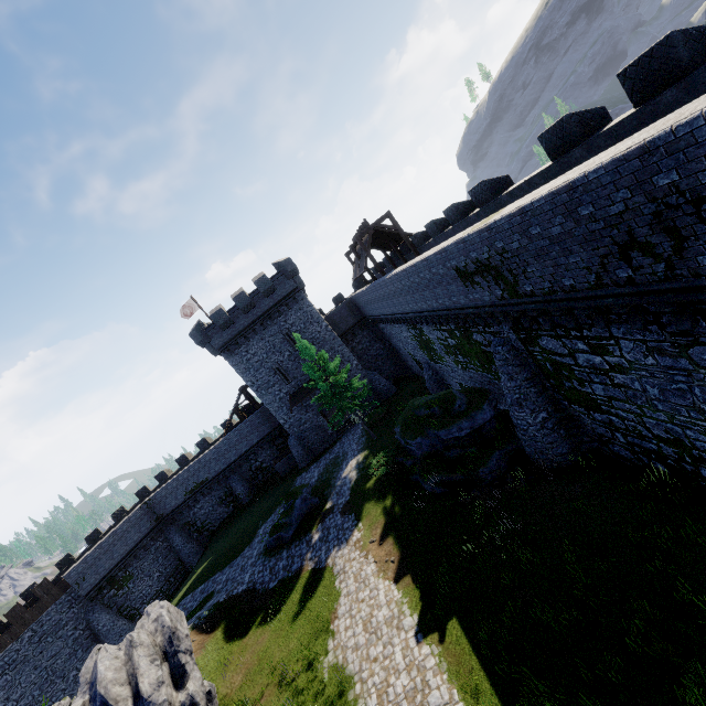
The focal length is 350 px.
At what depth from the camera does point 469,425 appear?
17547 millimetres

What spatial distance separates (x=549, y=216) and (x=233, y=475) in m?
38.7

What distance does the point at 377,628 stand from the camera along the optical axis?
1382 cm

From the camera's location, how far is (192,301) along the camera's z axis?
38406 mm

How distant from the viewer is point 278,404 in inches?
1378

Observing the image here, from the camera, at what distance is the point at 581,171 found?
21.3 ft

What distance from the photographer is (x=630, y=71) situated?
332 inches

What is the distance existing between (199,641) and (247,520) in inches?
562

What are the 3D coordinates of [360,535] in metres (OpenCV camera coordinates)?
(0.40, 10.17, 19.66)

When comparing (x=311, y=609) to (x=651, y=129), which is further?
(x=311, y=609)

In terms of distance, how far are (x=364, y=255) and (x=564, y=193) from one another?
19089 millimetres

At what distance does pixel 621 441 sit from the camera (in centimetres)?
1234

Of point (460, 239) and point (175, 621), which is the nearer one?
point (460, 239)

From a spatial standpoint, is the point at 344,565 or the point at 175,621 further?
the point at 344,565

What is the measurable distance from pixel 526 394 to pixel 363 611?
37.5 feet

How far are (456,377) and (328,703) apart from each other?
60.7 ft

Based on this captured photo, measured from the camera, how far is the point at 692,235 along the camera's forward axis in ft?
18.1

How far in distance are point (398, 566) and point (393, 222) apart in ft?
67.5

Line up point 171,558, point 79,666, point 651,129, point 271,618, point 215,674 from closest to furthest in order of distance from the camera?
point 651,129 < point 215,674 < point 271,618 < point 79,666 < point 171,558

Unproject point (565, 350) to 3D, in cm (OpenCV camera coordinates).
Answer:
(689, -9, 1146)

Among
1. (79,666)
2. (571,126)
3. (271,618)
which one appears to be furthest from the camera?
(79,666)

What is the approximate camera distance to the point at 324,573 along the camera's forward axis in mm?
18984

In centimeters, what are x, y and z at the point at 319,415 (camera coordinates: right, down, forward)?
(-340, 629, 3562)
